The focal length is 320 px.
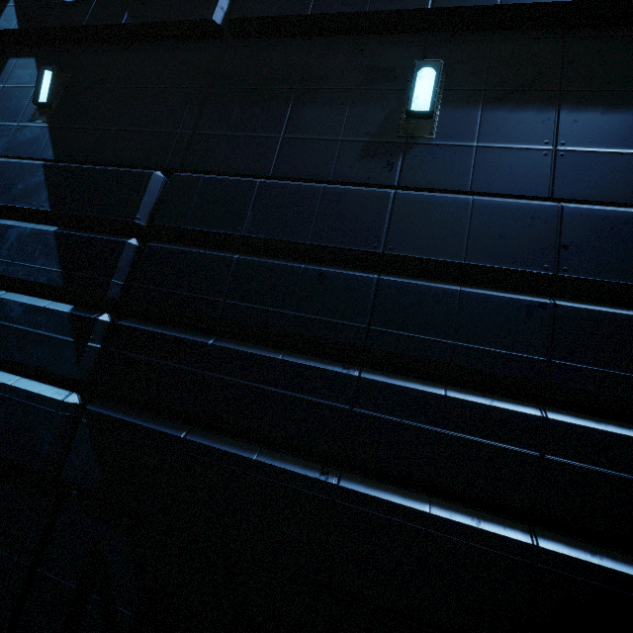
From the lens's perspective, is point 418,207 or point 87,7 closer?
point 418,207

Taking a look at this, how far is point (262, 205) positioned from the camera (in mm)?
3502

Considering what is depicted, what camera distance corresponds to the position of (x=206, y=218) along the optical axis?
360 cm

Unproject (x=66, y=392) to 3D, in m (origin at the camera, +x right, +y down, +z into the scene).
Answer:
(-2.73, 0.83, 3.46)

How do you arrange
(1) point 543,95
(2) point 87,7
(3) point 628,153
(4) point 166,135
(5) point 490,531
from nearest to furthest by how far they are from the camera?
(5) point 490,531 < (3) point 628,153 < (1) point 543,95 < (4) point 166,135 < (2) point 87,7

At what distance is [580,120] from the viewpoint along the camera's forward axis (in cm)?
329

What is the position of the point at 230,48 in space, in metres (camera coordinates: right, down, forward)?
(-1.22, -3.82, 4.52)

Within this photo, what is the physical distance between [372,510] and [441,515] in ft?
1.75

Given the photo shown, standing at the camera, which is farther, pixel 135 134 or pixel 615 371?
pixel 135 134

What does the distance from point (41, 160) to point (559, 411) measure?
7207 mm

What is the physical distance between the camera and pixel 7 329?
12.2 ft

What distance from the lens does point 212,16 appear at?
14.6 ft

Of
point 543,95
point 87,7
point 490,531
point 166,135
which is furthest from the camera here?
point 87,7

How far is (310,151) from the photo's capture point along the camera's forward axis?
3.82 m

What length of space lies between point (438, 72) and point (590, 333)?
3.23 meters

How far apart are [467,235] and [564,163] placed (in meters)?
1.36

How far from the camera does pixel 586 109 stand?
10.8 feet

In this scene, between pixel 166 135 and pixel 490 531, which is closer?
pixel 490 531

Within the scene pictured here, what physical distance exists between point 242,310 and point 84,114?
433cm

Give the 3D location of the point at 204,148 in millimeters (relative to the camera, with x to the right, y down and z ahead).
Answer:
(-1471, -2197, 4148)

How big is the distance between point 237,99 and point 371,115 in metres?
1.85

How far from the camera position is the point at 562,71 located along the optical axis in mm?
3463

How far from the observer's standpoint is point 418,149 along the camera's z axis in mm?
3553
